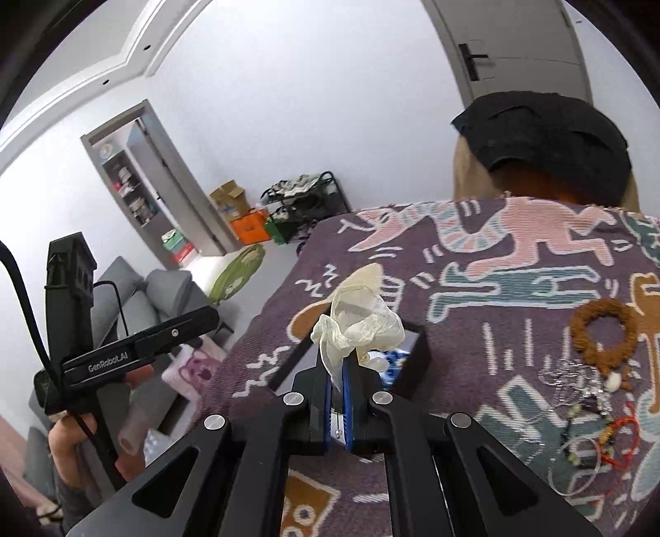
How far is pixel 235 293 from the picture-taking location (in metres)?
2.036

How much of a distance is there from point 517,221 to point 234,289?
2142 mm

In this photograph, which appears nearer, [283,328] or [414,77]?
[283,328]

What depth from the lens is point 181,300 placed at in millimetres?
1295

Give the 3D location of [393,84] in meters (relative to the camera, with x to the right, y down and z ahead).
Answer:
(0.349, -1.170, 1.120)

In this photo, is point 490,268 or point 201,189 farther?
point 201,189

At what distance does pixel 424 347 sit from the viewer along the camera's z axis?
0.660ft

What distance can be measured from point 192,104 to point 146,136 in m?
0.710

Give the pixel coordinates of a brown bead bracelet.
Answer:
(602, 335)

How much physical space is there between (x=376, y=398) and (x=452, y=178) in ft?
5.644

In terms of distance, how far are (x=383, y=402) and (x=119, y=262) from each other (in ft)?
7.563

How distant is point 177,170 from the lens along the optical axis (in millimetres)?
2100

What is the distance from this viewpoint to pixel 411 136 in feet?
4.402

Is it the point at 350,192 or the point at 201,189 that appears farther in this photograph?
the point at 201,189

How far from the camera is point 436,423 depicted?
0.069 m

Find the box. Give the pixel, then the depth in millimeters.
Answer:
[413, 368], 192 millimeters

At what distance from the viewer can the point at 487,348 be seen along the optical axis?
0.695ft

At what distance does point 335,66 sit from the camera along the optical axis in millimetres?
1135

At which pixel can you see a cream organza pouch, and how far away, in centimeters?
(357, 326), 12.8 centimeters

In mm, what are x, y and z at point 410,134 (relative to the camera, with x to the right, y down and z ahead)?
(476, -931, 1337)
